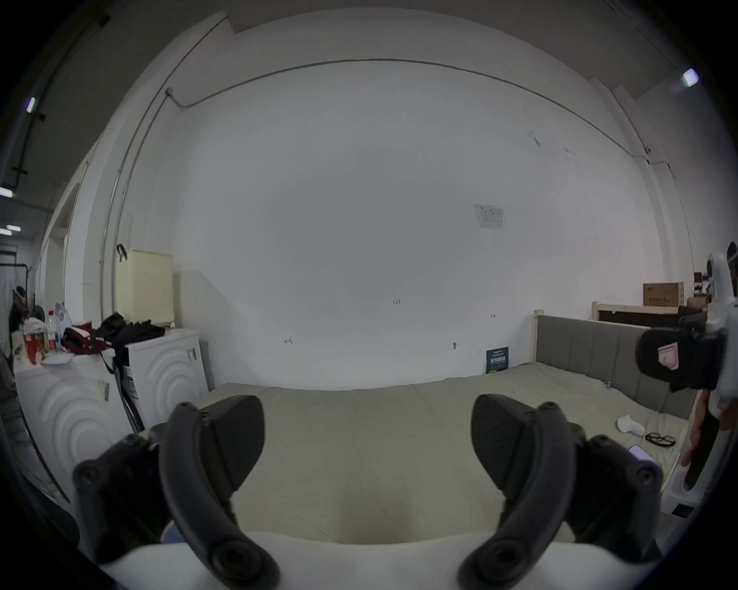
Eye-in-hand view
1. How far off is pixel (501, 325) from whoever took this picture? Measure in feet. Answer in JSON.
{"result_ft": 4.0}
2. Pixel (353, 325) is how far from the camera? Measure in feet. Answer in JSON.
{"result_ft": 4.0}
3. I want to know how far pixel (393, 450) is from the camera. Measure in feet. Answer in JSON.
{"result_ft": 1.9}
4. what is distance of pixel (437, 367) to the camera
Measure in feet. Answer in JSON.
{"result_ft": 4.0}
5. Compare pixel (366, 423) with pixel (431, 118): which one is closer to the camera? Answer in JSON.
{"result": "pixel (366, 423)"}
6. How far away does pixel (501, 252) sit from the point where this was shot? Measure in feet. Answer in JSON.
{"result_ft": 4.0}
